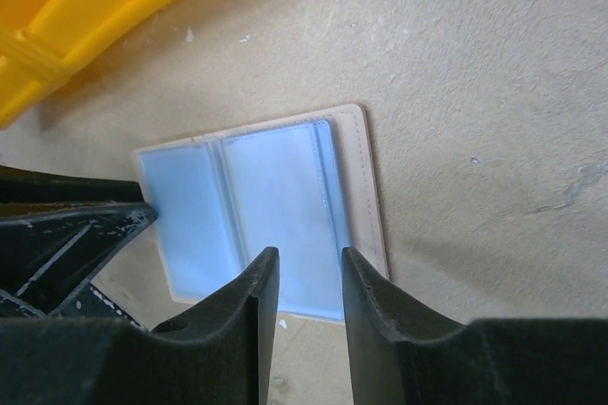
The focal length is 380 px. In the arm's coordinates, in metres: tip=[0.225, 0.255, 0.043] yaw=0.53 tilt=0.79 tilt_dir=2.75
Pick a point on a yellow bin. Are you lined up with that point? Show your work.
Yellow bin: pixel (15, 43)
Spot straight below the gripper: (348, 230)
Error right in the image ≈ -0.164 m
Error up in the image ≈ 0.087 m
Image right, in the arm's axes = (cos(yaw), sin(yaw)) = (cos(0.53), sin(0.53)) = (0.863, 0.506)
Image up, in the arm's axes = (-sin(yaw), cos(yaw)) = (-0.506, 0.863)
Move = error right × image right + error up × image up = -0.164 × (0.863, 0.506) + 0.087 × (-0.506, 0.863) = (-0.186, -0.008) m
Target = tip + move = (0.225, 0.255) + (-0.186, -0.008) = (0.039, 0.247) m
Length of the move = √((-0.186)² + (-0.008)²) = 0.186 m
Lined up (within 0.02 m)? 0.186 ≥ 0.02, so no
